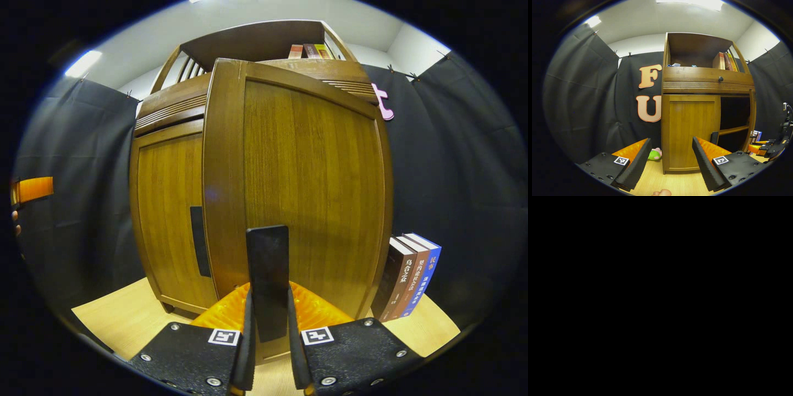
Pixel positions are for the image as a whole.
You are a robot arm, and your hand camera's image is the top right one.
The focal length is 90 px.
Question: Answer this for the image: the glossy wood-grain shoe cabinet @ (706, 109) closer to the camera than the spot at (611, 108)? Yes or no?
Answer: Yes.

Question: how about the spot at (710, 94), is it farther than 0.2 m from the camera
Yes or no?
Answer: Yes.

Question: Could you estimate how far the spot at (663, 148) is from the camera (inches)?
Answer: I'd say 14.0 in.

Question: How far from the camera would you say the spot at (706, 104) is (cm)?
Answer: The depth is 35.7 cm.

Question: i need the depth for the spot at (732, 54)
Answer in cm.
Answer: I'd estimate 50.4 cm.

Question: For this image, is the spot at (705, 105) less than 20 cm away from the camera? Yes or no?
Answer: No.

